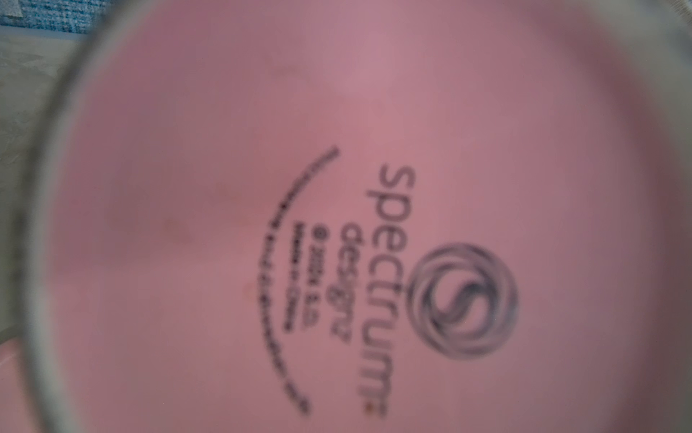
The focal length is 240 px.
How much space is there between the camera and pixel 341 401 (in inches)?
2.65

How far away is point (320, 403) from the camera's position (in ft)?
0.219

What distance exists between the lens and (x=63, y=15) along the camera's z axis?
32.0cm

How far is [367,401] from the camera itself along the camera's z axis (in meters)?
0.081
